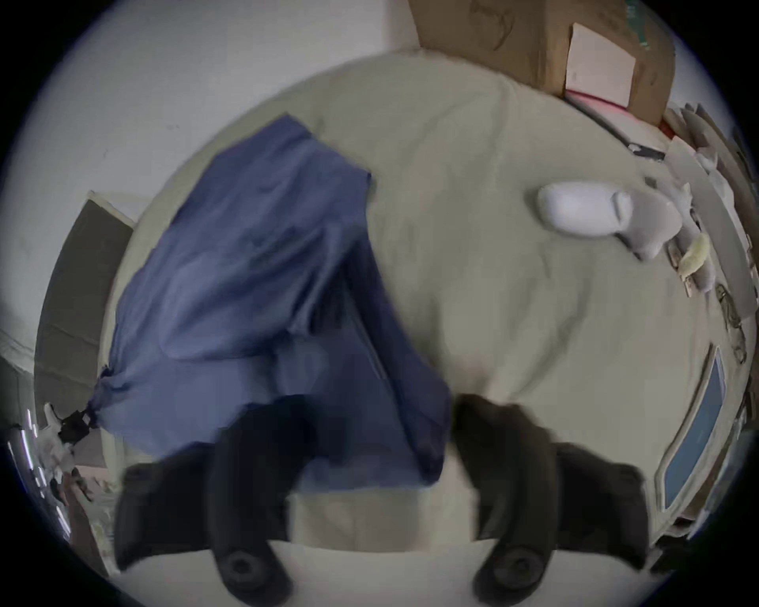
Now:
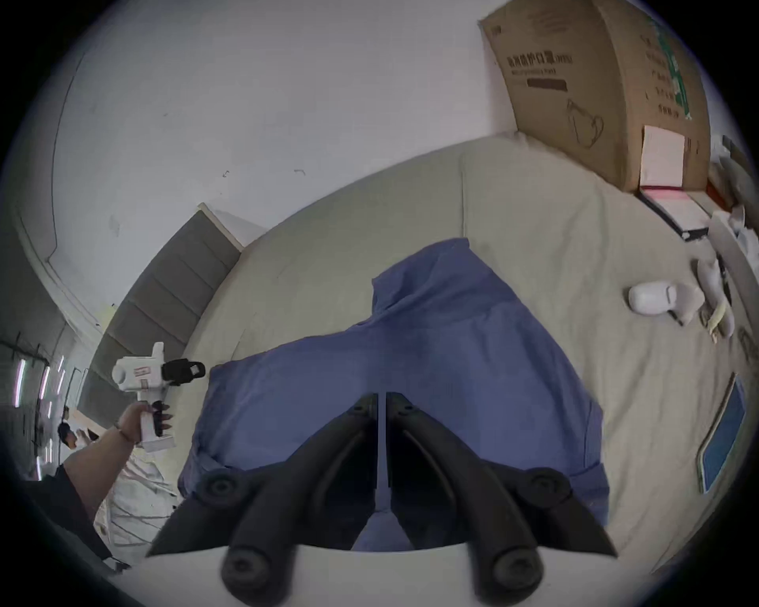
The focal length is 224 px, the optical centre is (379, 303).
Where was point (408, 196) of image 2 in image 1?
[260, 124]
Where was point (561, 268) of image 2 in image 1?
[409, 162]
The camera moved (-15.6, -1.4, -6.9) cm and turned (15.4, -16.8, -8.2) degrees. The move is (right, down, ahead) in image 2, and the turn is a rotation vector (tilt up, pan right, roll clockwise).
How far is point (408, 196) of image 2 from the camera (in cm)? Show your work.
Same point in image 1: (260, 124)
Lens distortion: too large to triangulate
Estimated depth ≈ 53.0 cm
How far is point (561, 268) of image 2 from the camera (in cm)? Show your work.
Same point in image 1: (409, 162)
Lens distortion: too large to triangulate
Estimated depth ≈ 23.0 cm
